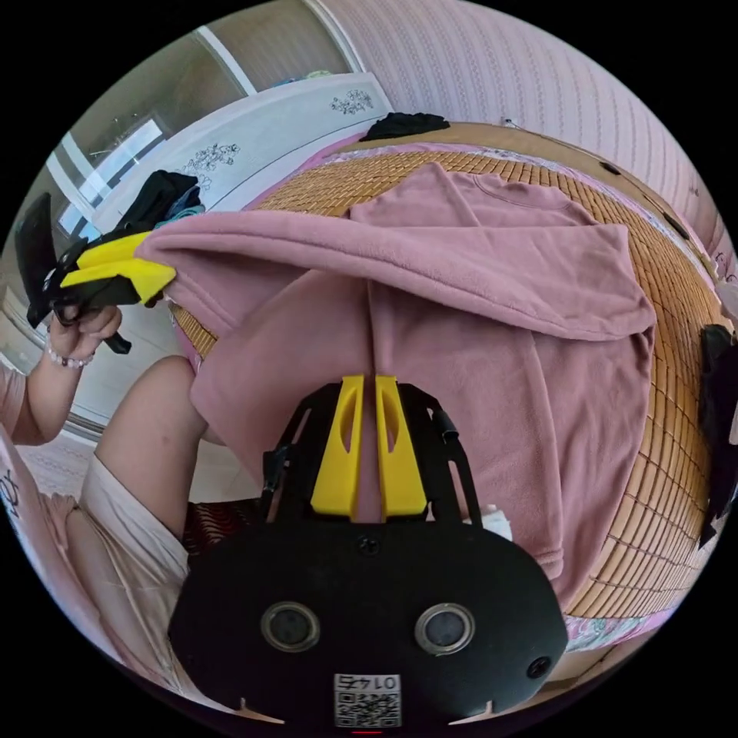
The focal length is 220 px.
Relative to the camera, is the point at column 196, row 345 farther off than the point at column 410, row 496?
yes

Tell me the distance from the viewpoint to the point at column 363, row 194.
388 mm.

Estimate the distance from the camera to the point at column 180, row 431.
About 303 mm.

